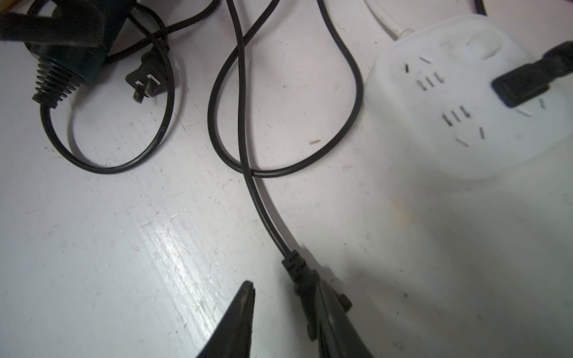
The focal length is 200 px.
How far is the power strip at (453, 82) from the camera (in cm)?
11.9
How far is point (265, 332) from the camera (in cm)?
11.8
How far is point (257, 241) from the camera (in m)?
0.131
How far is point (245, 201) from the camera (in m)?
0.138
